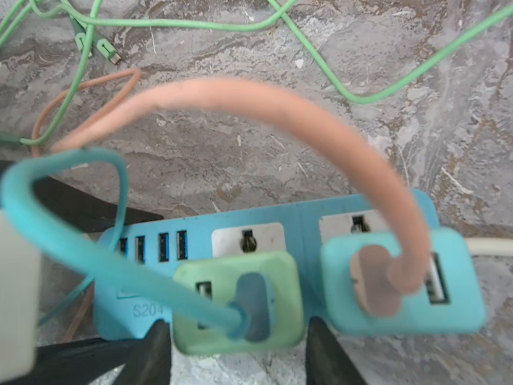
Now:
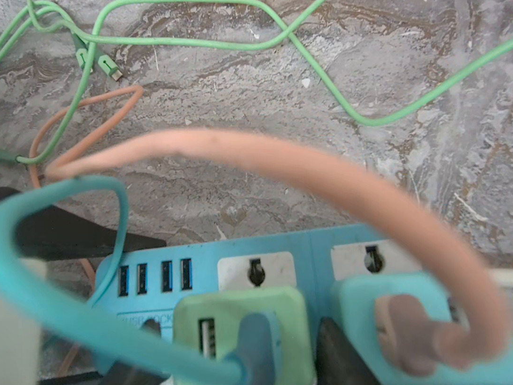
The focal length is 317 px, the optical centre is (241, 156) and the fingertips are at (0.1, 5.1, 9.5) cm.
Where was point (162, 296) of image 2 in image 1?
[160, 265]
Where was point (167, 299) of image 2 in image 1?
[164, 269]
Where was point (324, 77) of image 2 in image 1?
[316, 57]
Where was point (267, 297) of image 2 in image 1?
[261, 260]
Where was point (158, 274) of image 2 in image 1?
[156, 246]
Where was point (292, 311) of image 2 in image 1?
[284, 274]
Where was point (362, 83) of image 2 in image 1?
[354, 62]
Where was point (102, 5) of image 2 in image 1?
out of view
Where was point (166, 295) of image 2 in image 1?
[163, 264]
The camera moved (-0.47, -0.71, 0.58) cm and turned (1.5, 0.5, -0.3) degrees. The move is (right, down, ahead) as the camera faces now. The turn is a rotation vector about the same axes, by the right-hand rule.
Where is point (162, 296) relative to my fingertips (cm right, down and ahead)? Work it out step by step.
Same point in image 1: (160, 265)
Lens distortion: small
Without the rotation = (160, 265) rotated by (-1.5, -0.5, 0.3) degrees = (156, 274)
Disparity in y = 274 - 296 = -22 px
Pixels from centre = 274 - 156 = 118 px
Depth = (focal length * move down - pixels from centre * move ahead) / disparity = (317 * (-0.71) - 118 * 0.58) / (-22) = (-225.07 - 68.44) / (-22) = -293.51 / (-22) = 13.3 cm
Right of the camera ≈ -3.3 cm
Down from the camera ≈ 5.5 cm
Offset = (right, down, depth) - fingertips = (-3.3, 5.5, 13.3) - (0.1, 5.1, 9.5) = (-3.4, 0.4, 3.8) cm
Between the fingers? no
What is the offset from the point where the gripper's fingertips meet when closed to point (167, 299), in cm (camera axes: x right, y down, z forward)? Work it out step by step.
Same point in image 1: (164, 269)
Lens distortion: small
Without the rotation = (164, 269) rotated by (-1.5, -0.5, 0.3) degrees = (160, 278)
Disparity in y = 278 - 299 = -21 px
Pixels from centre = 278 - 156 = 122 px
Depth = (focal length * move down - pixels from centre * move ahead) / disparity = (317 * (-0.71) - 122 * 0.58) / (-21) = (-225.07 - 70.76) / (-21) = -295.83 / (-21) = 14.1 cm
Right of the camera ≈ -3.3 cm
Down from the camera ≈ 6.0 cm
Offset = (right, down, depth) - fingertips = (-3.3, 6.0, 14.1) - (0.1, 5.1, 9.5) = (-3.4, 0.9, 4.6) cm
Between the fingers? no
